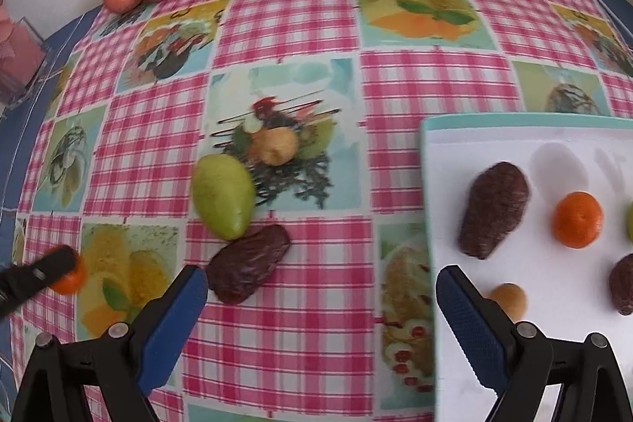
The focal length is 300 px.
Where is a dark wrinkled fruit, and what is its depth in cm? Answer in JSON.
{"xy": [244, 263], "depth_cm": 14.8}
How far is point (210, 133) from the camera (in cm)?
20.8
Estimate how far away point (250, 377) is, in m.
0.150
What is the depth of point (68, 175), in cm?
22.2
